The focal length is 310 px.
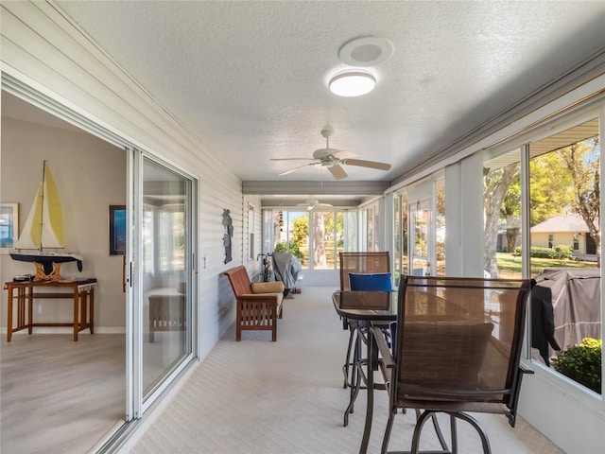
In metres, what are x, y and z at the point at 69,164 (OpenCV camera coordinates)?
(-3.29, -0.89, 4.31)

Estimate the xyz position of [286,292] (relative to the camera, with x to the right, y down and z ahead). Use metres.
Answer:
(-0.36, 1.51, 7.03)

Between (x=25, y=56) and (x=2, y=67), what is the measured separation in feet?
0.52

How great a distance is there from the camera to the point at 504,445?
2.05 meters

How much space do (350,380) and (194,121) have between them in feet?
9.47

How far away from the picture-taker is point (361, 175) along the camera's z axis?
17.9ft

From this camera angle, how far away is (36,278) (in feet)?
13.4

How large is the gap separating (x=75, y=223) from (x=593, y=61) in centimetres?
563

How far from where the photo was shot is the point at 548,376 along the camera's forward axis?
7.04ft

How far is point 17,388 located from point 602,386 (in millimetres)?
4419

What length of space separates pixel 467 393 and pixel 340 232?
302 inches

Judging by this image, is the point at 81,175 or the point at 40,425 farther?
the point at 81,175

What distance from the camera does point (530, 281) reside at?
1.30 metres

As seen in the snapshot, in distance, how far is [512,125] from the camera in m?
2.37

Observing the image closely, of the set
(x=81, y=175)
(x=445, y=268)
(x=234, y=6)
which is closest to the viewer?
(x=234, y=6)

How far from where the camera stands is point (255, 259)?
7762 mm

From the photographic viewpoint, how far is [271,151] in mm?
3906

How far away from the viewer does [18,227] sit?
4.23 metres

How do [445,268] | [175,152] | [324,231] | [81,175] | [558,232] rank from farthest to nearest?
1. [324,231]
2. [81,175]
3. [445,268]
4. [175,152]
5. [558,232]

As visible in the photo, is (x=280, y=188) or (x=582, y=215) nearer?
(x=582, y=215)

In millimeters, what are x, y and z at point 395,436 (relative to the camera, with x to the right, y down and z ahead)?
(660, 1484, 2166)

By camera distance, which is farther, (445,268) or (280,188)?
(280,188)

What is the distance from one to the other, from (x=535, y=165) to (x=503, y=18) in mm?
1411
